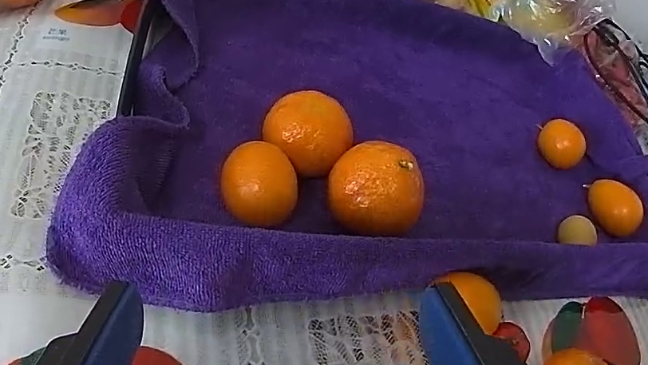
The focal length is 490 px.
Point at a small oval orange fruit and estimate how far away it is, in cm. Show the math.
Position in the image: (256, 179)
Edge pixels: (220, 184), (297, 184)
Size in pixels = 297 - 220 = 77 px
True size ≈ 3.1 cm
Depth = focal length * true size / size in pixels = 490 * 3.1 / 77 = 19.7 cm
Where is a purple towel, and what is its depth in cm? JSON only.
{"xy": [447, 85], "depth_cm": 32.4}
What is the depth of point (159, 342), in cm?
16.9
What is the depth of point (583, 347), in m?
0.210
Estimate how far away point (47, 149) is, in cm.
21.0
